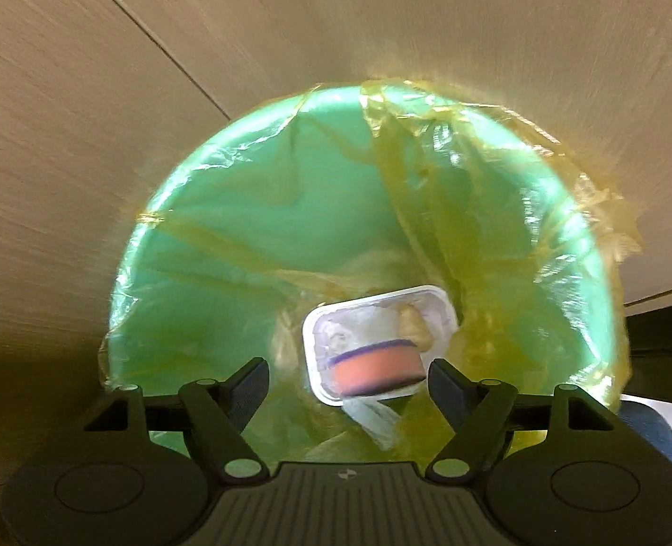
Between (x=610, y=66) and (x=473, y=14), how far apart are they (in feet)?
0.236

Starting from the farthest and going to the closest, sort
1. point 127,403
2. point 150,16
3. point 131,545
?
point 150,16 > point 127,403 > point 131,545

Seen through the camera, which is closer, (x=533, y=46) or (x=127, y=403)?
(x=127, y=403)

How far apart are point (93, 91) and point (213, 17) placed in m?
0.094

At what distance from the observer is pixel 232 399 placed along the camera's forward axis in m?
0.097

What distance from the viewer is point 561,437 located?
5.7 centimetres

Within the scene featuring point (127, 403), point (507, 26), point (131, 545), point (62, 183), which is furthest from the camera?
point (62, 183)

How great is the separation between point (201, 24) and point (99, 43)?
7.3 centimetres

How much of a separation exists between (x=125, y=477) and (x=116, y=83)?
0.758ft

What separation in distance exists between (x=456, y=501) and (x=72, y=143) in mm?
262

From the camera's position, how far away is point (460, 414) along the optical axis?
95mm

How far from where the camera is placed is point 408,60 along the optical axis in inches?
7.32

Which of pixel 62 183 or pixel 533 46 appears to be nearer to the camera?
pixel 533 46

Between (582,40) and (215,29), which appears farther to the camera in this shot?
(215,29)

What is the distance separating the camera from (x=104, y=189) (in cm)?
22.0

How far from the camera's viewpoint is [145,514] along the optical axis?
0.040m

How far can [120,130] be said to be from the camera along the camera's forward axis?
20.1 cm

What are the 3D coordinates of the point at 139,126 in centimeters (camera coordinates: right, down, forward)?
(-14.3, -10.7, 21.2)

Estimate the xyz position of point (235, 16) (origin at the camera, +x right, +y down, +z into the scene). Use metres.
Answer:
(-0.070, -0.175, 0.188)

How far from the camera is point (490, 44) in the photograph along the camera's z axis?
14.2cm

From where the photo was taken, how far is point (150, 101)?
0.205 meters

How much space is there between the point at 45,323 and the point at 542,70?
1.311 ft

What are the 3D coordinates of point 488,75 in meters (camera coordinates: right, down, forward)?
(0.086, -0.113, 0.165)
